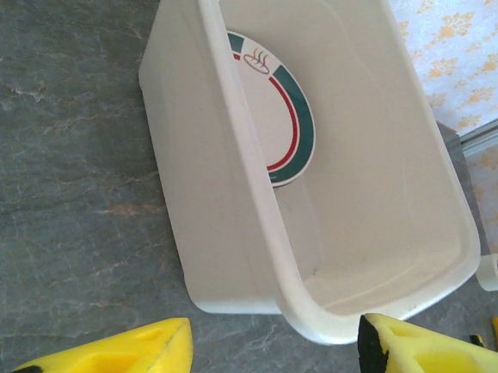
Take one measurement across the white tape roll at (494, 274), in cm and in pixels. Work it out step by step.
Real size ≈ 6.5 cm
Edge pixels: (491, 255), (495, 290)
Size in pixels = √((495 - 491)² + (290 - 255)²) = 35 px
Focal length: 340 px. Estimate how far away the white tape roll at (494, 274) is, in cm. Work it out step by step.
Depth = focal length × real size / size in pixels = 340 × 6.5 / 35 = 63.1 cm
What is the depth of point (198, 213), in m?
0.266
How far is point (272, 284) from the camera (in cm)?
17.1
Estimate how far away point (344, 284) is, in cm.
33.5
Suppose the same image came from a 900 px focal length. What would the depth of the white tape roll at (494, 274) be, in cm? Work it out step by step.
Depth = focal length × real size / size in pixels = 900 × 6.5 / 35 = 167.1 cm
